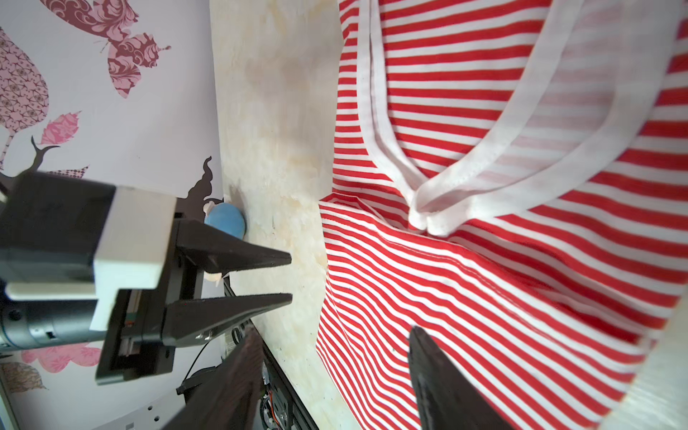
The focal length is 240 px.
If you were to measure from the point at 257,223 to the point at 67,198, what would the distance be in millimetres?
360

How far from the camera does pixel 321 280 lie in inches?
11.49

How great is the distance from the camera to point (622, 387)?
100 millimetres

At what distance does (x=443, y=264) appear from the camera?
154 mm

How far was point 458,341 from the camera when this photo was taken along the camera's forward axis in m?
0.153

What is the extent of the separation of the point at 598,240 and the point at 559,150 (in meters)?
0.040

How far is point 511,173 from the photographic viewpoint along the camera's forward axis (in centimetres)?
12.8

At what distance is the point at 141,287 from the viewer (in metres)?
0.105

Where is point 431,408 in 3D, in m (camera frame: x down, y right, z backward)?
(0.063, 0.033, -0.082)

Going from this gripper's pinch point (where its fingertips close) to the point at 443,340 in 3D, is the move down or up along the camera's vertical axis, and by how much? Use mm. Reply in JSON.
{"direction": "down", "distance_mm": 32}

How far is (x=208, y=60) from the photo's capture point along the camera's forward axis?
59.7cm

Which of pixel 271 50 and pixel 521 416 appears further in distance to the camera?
pixel 271 50

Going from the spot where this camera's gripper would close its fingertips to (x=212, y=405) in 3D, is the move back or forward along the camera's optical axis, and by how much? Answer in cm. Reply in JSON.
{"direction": "back", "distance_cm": 3.4}

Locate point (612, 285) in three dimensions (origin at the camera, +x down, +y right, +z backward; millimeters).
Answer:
(31, 117, -102)

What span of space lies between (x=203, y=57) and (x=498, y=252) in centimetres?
71.8

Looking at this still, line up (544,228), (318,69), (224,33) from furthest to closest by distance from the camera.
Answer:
(224,33) > (318,69) > (544,228)

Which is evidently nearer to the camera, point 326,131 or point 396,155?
point 396,155

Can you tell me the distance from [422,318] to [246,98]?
419mm

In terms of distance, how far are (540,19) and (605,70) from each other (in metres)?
0.035

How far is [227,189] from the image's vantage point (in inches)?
23.39

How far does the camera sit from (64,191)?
0.090 metres

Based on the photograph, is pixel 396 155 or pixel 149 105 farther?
pixel 149 105

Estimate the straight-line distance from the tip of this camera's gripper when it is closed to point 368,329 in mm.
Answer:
131

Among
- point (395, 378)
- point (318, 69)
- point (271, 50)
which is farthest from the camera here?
point (271, 50)

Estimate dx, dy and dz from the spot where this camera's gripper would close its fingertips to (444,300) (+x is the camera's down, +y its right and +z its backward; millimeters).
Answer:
(5, 70, -62)

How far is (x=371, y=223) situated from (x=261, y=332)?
1.387 feet

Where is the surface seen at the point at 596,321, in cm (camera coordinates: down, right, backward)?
(4.6, 11.4, -10.5)
